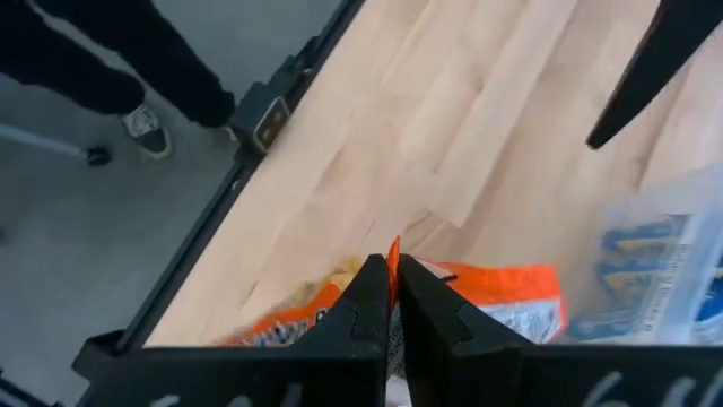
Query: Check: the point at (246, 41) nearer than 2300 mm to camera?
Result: Yes
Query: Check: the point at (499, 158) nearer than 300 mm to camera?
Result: No
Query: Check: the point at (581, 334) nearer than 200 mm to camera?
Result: No
